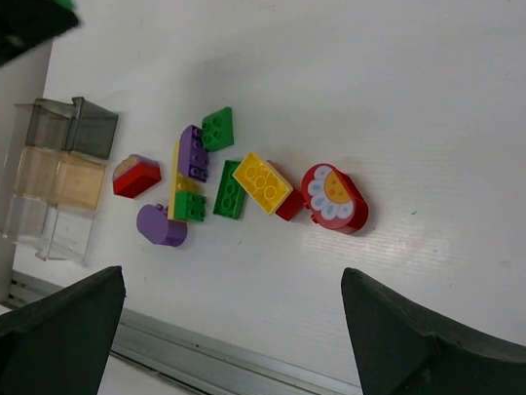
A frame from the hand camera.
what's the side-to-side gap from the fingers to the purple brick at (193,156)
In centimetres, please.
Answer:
Left 5.7 centimetres.
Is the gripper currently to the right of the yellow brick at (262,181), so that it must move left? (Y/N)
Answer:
N.
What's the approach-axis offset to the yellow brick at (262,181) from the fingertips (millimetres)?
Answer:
186 millimetres.
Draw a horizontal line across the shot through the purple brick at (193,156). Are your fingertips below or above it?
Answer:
Below.
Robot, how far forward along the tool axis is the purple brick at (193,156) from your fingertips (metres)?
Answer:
0.265 metres.
